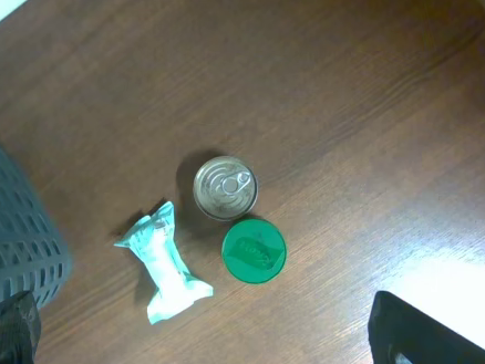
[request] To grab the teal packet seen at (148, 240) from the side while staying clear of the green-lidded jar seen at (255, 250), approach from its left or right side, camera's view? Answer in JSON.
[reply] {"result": "left"}
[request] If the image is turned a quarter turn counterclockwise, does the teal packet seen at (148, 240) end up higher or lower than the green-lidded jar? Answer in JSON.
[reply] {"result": "lower"}
